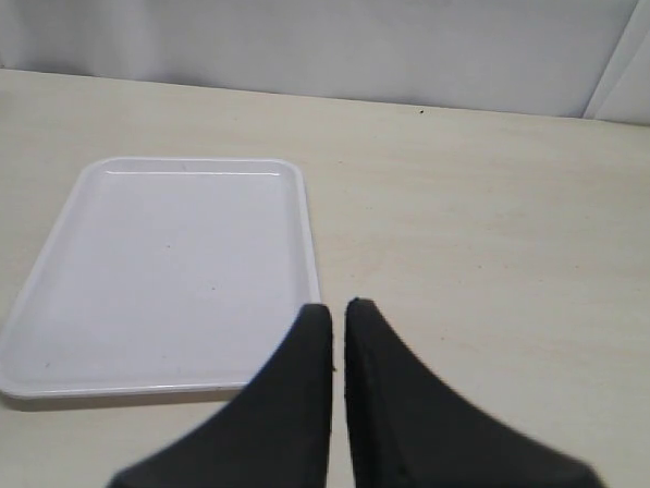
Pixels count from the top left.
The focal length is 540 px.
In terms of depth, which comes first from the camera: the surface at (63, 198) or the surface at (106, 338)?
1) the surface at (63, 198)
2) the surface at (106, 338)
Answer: 2) the surface at (106, 338)
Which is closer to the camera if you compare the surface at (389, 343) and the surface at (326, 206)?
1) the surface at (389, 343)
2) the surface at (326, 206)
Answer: 1) the surface at (389, 343)
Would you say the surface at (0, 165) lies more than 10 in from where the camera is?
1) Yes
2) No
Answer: 1) Yes
